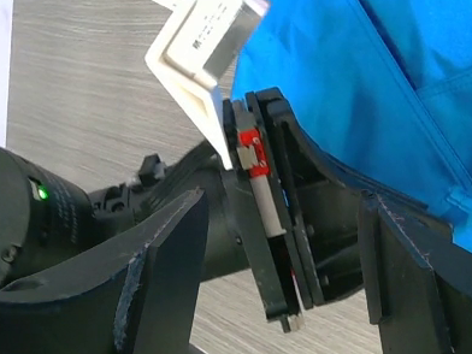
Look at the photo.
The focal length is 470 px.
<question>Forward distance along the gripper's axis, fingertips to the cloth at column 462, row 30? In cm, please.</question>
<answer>14.2 centimeters or so.</answer>
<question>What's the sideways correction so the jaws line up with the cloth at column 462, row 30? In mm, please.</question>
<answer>About 100 millimeters right.</answer>
